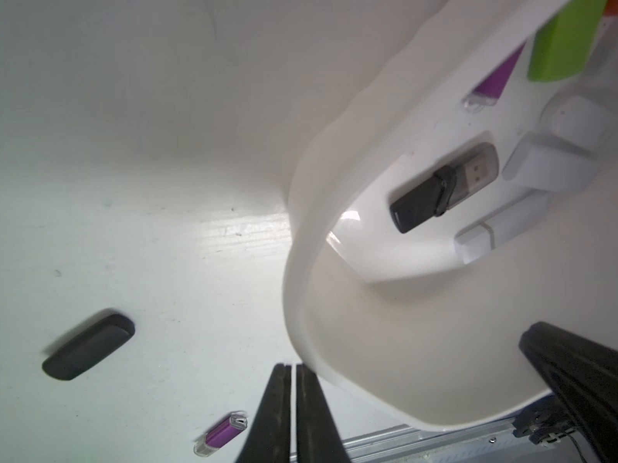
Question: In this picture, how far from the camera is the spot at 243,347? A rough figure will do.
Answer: ~17 cm

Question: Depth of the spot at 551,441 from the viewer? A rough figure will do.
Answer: ~37 cm

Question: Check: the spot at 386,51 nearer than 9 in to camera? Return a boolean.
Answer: True

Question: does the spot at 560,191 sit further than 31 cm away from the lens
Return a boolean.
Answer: False

